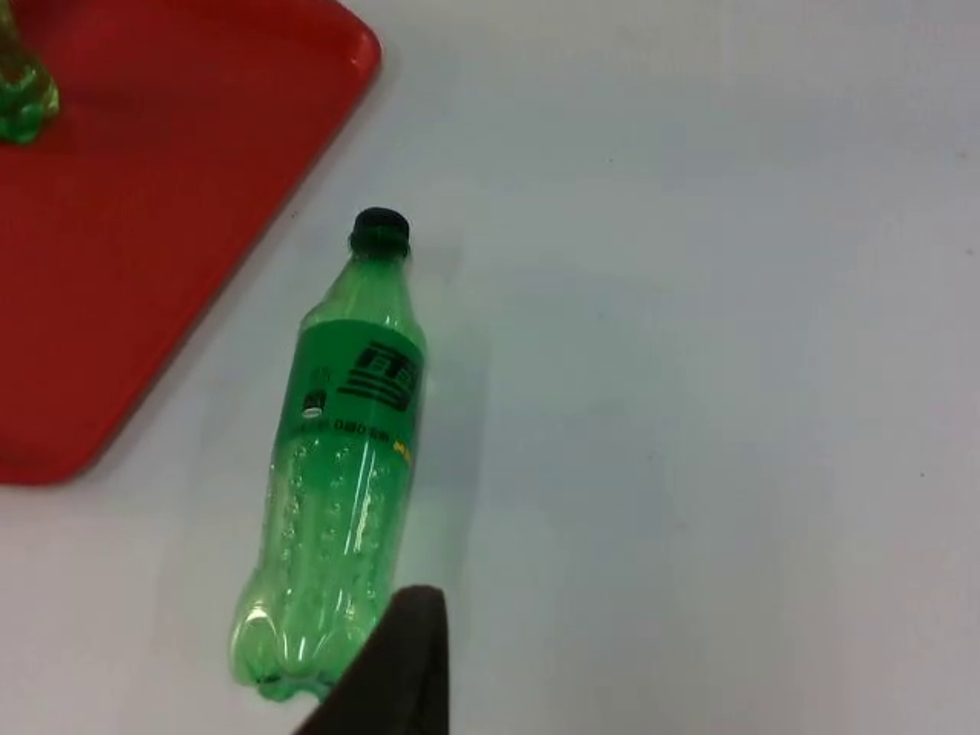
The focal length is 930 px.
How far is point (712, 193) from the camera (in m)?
0.536
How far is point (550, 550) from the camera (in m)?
0.423
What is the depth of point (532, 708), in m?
0.387
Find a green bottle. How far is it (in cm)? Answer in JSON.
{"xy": [314, 597], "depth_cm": 36.7}
